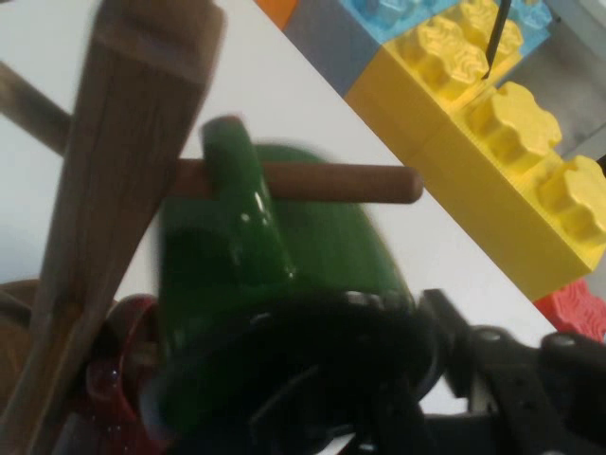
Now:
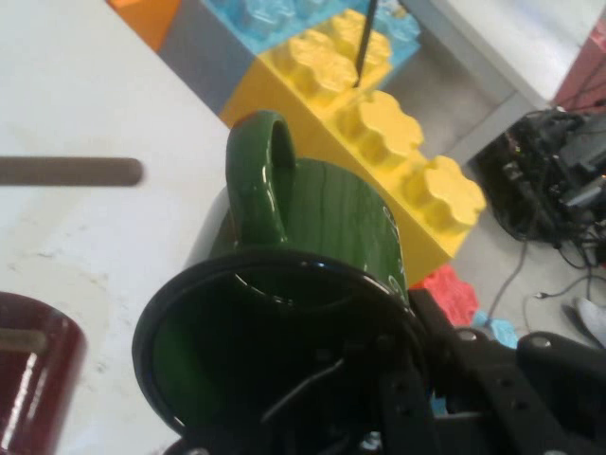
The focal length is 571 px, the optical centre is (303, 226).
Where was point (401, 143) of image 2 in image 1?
[539, 141]
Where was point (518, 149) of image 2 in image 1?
out of view
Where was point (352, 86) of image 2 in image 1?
[482, 77]
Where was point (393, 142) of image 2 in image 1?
[529, 139]
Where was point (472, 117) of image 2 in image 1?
[590, 112]
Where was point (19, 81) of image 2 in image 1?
hidden
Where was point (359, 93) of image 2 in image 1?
[488, 85]
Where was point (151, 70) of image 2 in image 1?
[288, 60]
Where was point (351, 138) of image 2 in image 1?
[482, 135]
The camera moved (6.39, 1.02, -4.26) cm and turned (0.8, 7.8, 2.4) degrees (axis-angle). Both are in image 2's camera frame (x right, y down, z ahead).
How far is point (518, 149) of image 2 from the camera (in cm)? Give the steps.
Match in image 1: out of view, so can't triangulate
Estimated depth ~ 206.0 cm
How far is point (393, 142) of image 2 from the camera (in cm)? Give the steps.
Match in image 1: (529, 139)
Lens distortion: small
Without the rotation = (529, 139) rotated by (-0.8, -7.8, -2.4) degrees = (439, 143)
Shift in x = 439 - 393 = 46 px
Pixels from centre = 439 - 303 = 136 px
Depth = (focal length * move right - pixels from centre * move ahead) / shift = (571 * 6.39 - 136 * (-4.26)) / 46 = (3648.69 - (-579.36)) / 46 = 4228.05 / 46 = 91.9 cm
